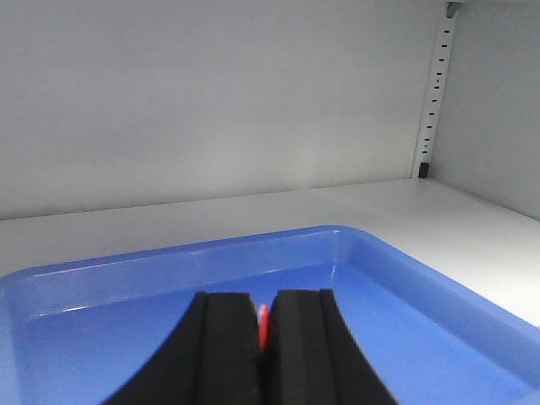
In this picture, how far from the camera is the spot at pixel (489, 31)? Tell me briefly. -> It's roughly 687 mm from the lens.
Tell me the distance from the viewpoint to the spot at pixel (238, 358). Tell me briefly. -> It's roughly 99 mm from the lens.
Which is the far one, the spot at pixel (61, 141) or the spot at pixel (273, 173)? Tell me briefly. -> Probably the spot at pixel (273, 173).
Which is the more faraway one, the spot at pixel (165, 75) or the spot at pixel (257, 177)? Tell me briefly. -> The spot at pixel (257, 177), I'd say.
The spot at pixel (49, 147) is how far from the camera? Tell me briefly. -> Depth: 537 mm.
